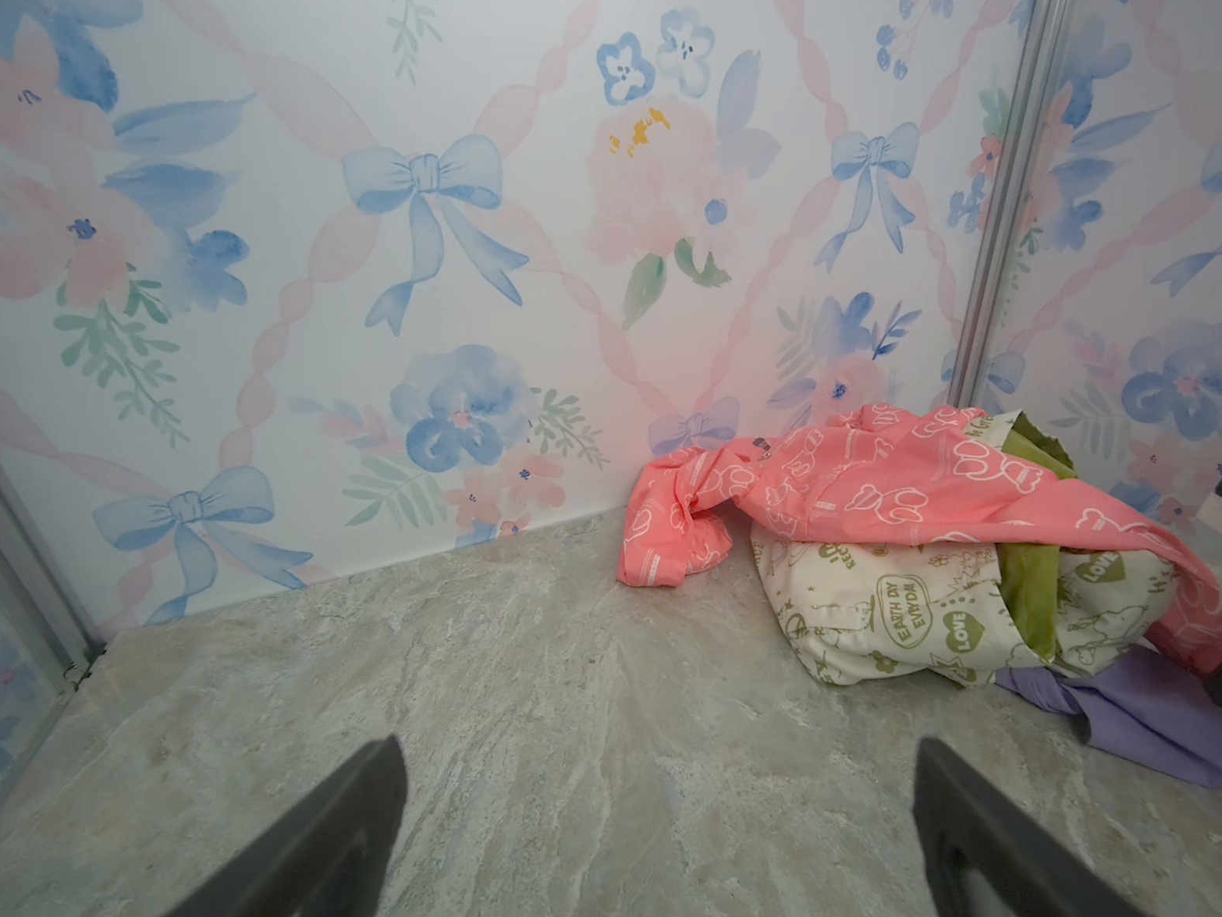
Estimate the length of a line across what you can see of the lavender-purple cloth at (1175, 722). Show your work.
Actual size ≈ 6.8 cm
Edges: (1148, 767), (1200, 683)
Size in the image = √((1200 - 1148)² + (767 - 683)²) = 99 px
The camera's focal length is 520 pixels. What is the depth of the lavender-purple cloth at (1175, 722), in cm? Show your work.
Distance = focal length × actual size / size in the image = 520 × 6.8 / 99 = 35.7 cm
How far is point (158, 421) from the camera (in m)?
0.49
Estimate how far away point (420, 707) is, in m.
0.42
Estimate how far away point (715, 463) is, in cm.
57.8
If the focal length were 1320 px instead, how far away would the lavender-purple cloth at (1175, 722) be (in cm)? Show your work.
Distance = focal length × actual size / size in the image = 1320 × 6.8 / 99 = 90.7 cm
